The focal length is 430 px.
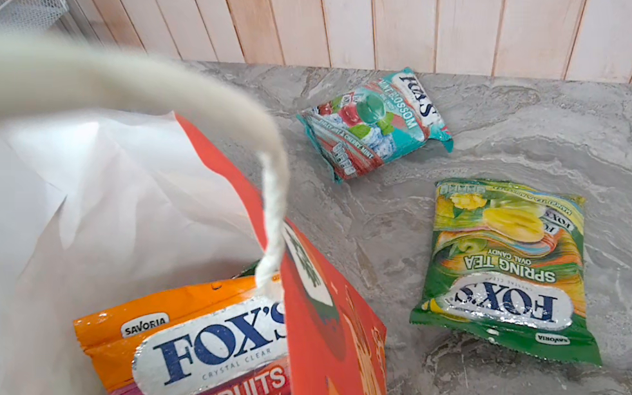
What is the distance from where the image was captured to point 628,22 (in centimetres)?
46.1

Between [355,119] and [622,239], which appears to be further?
[355,119]

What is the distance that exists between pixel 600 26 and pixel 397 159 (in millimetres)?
240

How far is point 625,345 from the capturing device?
326 mm

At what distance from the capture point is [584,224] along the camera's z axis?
1.310 feet

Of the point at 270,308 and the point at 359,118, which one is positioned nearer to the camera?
the point at 270,308

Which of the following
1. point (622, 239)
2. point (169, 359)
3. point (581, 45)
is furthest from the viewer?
point (581, 45)

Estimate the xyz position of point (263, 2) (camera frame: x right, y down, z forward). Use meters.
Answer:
(-0.069, -0.233, 0.605)

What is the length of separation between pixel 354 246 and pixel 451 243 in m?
0.098

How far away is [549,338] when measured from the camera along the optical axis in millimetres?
318

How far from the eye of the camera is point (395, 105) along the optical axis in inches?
19.44

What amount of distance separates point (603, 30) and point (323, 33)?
318mm

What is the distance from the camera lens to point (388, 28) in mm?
565

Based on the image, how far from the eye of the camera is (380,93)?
1.713 feet

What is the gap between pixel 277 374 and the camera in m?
0.224

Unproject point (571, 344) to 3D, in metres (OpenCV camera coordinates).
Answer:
(0.192, 0.105, 0.314)

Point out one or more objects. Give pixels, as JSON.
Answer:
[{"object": "bag", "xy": [330, 351]}]

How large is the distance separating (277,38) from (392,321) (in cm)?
41.8
